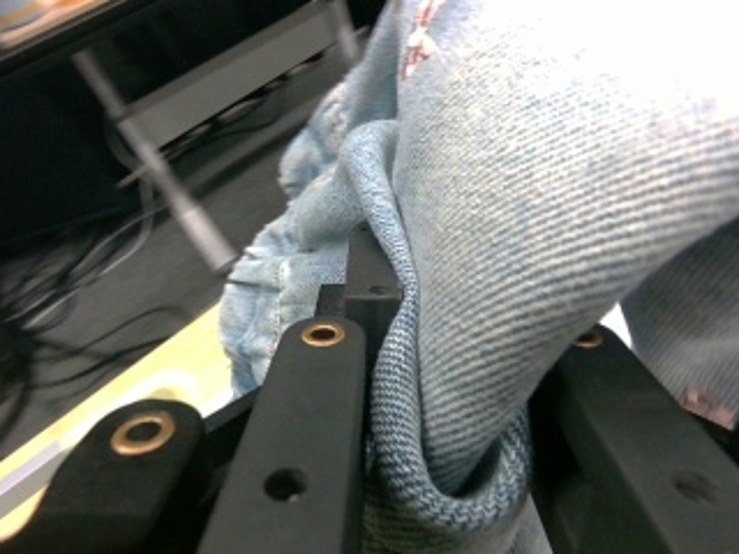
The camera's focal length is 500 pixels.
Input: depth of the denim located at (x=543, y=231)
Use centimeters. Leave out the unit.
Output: 6.2
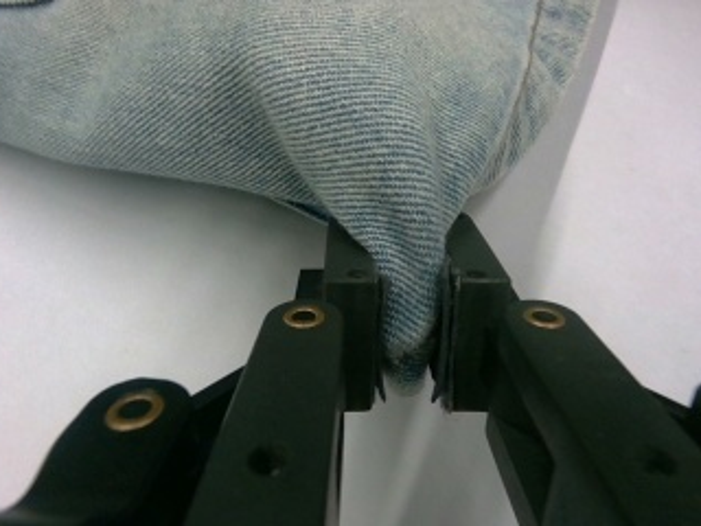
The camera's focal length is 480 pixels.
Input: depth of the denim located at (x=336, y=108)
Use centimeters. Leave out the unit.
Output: 9.2
